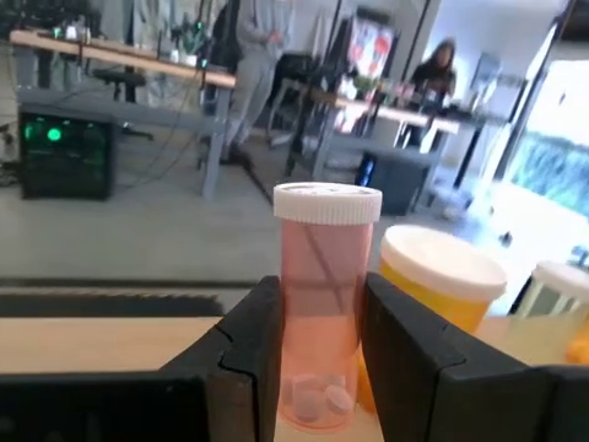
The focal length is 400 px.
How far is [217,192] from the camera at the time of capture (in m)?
2.938

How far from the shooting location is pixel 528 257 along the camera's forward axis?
3197 millimetres

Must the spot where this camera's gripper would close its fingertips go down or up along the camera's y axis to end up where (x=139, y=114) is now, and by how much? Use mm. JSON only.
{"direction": "up", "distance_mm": 699}

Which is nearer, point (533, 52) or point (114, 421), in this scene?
point (114, 421)

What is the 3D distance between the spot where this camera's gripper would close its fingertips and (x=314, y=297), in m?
0.016

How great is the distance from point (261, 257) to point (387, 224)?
140.1cm

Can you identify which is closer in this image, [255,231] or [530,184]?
[255,231]

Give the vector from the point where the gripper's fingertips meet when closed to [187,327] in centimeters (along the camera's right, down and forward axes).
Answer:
(-5.4, 2.7, 6.5)

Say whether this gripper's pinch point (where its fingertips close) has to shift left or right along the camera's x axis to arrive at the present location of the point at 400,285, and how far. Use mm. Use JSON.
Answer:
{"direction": "right", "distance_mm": 30}

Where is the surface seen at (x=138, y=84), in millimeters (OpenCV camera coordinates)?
(-1097, -957, 2739)

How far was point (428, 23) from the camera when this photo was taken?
365.2 cm

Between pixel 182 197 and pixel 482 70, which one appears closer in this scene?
pixel 182 197

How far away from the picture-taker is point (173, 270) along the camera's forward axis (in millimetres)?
1852

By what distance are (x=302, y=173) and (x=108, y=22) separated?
190.7 centimetres

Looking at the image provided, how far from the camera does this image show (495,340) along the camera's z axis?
230mm

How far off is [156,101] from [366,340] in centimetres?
295.5

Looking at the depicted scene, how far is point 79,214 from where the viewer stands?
2.203 metres

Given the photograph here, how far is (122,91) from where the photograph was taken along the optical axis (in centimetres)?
275.3

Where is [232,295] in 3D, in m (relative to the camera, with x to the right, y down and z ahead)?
(-0.279, 0.333, 1.770)

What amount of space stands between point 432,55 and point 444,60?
119 millimetres

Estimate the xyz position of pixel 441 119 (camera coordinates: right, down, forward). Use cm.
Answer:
(128.4, -88.9, 353.9)

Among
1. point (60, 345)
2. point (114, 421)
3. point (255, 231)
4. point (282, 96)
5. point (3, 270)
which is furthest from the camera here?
point (282, 96)

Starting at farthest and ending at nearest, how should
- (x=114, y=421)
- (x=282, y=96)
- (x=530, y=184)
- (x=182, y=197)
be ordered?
1. (x=530, y=184)
2. (x=282, y=96)
3. (x=182, y=197)
4. (x=114, y=421)

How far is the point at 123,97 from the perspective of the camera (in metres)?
2.738

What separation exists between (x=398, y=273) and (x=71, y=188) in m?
2.647

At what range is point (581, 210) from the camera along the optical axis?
3.886 meters

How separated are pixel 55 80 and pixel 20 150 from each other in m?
0.553
